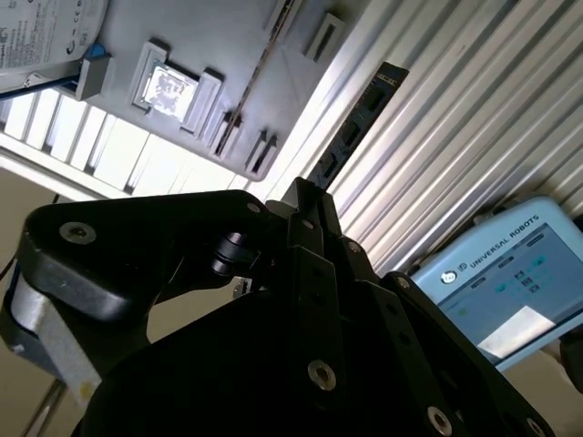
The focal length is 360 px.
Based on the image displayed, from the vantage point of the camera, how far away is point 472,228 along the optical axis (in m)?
0.36

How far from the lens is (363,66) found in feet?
1.01

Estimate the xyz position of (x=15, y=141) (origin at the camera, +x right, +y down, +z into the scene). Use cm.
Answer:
(-25.0, -6.9, 32.4)

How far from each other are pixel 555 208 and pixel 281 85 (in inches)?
11.33

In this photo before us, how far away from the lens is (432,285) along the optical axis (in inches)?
15.13

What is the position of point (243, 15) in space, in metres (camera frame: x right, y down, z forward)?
(-0.036, -0.157, 0.279)

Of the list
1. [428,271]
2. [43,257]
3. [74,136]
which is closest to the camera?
[43,257]

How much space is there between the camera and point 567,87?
326 millimetres

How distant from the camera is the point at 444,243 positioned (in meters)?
0.40

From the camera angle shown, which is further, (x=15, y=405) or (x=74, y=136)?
(x=15, y=405)

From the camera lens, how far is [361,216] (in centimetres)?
38.1

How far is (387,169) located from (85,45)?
0.904 feet

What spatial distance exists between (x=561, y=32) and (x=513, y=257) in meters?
0.21

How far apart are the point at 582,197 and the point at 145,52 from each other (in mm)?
455

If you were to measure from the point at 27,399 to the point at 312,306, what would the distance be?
0.61 meters

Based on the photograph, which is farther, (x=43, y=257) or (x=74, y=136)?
(x=74, y=136)

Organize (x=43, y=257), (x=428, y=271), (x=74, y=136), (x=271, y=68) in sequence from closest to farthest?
1. (x=43, y=257)
2. (x=271, y=68)
3. (x=74, y=136)
4. (x=428, y=271)

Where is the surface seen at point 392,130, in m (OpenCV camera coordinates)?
(0.095, -0.082, 0.337)

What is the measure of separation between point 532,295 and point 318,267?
42.5 centimetres

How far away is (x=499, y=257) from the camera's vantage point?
0.38 meters

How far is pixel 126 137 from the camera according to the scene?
0.33 meters

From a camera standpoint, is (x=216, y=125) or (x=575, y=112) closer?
(x=216, y=125)

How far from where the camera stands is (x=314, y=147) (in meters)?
0.34
